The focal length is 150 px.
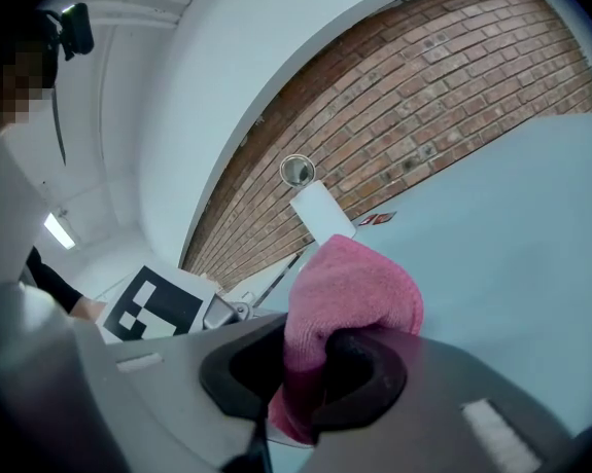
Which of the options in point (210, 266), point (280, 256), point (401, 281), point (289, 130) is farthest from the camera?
point (210, 266)

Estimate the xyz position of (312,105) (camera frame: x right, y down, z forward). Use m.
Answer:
(0.060, -0.553, 0.539)

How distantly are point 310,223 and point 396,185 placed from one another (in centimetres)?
37.9

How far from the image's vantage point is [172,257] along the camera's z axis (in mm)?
2102

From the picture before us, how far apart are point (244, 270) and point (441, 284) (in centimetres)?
141.1

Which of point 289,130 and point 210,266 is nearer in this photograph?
point 289,130

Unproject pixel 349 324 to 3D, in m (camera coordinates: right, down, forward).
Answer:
(0.026, 0.044, 0.068)

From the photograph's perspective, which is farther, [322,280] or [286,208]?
[286,208]

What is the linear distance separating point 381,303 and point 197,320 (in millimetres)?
117

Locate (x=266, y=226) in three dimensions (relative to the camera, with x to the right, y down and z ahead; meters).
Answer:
(-0.189, -0.062, 0.975)

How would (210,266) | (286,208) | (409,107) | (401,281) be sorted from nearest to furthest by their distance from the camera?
(401,281) < (409,107) < (286,208) < (210,266)

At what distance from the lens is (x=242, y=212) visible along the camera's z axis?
103.0cm

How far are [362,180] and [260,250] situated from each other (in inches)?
31.85

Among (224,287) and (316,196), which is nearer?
(316,196)

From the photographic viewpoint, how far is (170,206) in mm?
1336

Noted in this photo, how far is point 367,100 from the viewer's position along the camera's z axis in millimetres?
436

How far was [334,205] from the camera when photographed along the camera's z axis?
484 millimetres

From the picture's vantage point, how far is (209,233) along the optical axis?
4.598ft

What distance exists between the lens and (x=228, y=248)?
4.394ft

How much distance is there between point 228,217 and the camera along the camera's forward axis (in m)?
1.138

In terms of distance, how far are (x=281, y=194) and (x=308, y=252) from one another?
34.4 cm

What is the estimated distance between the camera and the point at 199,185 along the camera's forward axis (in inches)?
36.65

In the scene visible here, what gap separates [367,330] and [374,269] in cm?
3.3
